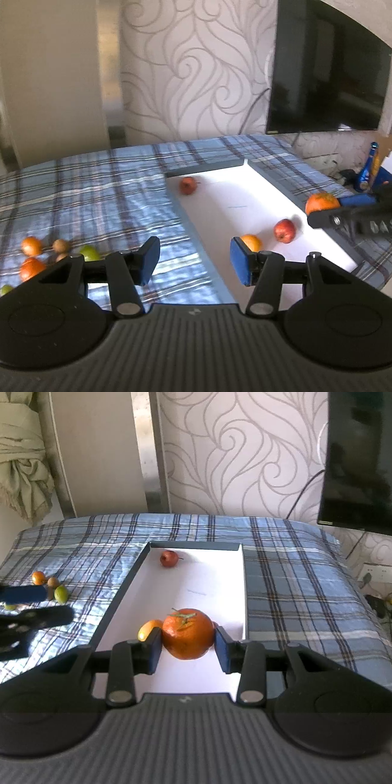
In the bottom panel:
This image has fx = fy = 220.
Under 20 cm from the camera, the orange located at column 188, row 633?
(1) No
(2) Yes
2

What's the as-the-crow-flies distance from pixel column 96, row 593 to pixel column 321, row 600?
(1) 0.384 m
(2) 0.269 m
1

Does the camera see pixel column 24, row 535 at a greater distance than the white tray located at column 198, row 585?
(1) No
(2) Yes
2

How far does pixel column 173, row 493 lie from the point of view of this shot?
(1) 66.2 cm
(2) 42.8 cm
1

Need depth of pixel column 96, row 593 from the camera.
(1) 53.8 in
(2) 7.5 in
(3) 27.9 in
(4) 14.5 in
4

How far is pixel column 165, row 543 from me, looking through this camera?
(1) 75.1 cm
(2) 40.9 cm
2

